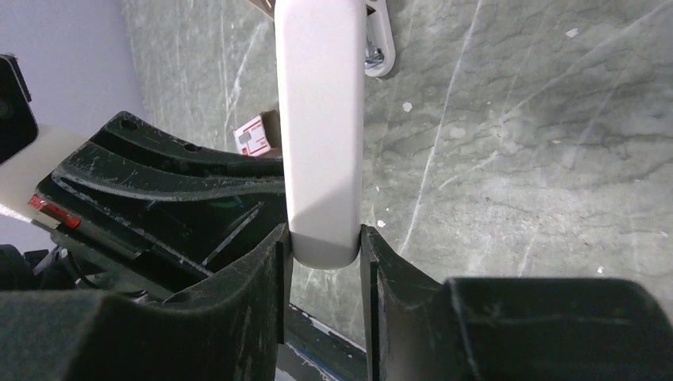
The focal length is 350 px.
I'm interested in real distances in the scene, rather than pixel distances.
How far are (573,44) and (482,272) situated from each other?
5.40 inches

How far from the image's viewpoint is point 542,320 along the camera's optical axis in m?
0.032

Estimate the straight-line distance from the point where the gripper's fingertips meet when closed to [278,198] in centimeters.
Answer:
3.6

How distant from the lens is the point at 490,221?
20.8 cm

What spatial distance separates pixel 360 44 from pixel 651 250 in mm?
161

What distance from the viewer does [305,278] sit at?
38.2 centimetres

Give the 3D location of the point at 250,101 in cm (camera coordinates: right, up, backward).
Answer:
(-10.0, 9.5, -37.4)

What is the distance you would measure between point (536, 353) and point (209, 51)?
1.511 ft

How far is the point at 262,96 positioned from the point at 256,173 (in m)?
0.202

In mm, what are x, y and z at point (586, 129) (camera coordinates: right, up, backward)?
(115, 28, -161)

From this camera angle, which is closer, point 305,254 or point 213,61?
point 305,254

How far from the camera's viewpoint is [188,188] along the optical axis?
6.38 inches

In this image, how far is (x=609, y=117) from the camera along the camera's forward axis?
0.505ft

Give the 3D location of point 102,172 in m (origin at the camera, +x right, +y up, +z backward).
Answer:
(-0.107, 0.007, -0.152)

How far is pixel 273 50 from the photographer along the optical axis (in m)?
0.322

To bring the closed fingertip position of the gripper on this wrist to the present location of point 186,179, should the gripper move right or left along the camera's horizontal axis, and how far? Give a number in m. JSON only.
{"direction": "left", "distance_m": 0.070}

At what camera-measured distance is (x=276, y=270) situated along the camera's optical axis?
0.116m

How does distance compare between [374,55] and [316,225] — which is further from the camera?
[374,55]

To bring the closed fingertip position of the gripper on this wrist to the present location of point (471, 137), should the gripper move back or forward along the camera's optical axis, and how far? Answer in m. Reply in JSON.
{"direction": "forward", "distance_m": 0.054}

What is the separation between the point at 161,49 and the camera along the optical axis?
52.8cm

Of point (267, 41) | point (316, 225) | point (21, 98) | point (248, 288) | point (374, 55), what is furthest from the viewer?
point (267, 41)

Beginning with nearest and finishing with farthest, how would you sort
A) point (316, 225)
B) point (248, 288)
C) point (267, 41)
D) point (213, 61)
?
point (248, 288), point (316, 225), point (267, 41), point (213, 61)

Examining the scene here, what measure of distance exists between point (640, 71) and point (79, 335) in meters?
0.197

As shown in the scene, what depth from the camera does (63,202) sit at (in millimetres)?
146

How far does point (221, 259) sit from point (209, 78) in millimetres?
333

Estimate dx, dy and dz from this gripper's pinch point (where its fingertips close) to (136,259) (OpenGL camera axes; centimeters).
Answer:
(-9.3, -1.5, -1.5)

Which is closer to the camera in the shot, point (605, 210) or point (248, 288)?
point (248, 288)
